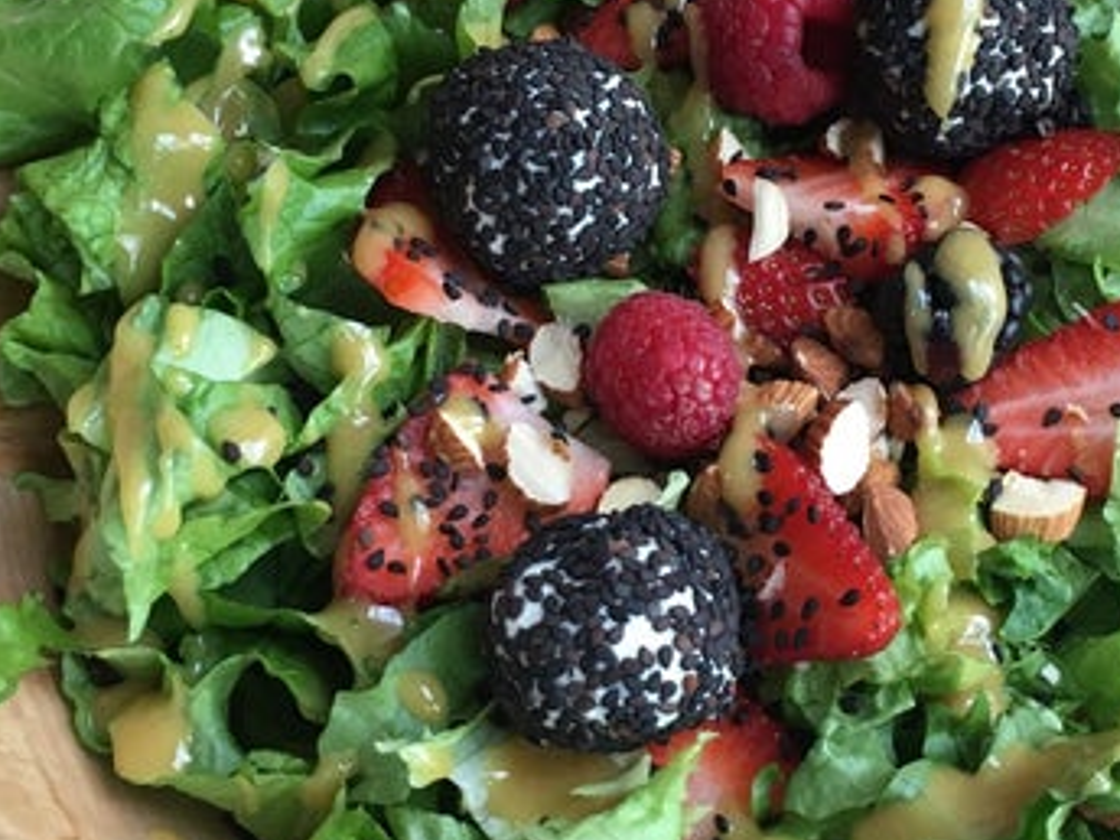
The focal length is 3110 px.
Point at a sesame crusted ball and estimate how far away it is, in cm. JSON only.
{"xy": [616, 630], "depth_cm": 35.9}
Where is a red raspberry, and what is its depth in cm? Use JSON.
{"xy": [662, 376], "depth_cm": 38.6}
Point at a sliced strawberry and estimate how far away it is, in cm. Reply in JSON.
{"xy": [1108, 392], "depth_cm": 39.9}
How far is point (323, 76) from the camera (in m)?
0.41
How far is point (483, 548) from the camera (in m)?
0.39
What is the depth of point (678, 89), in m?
0.42
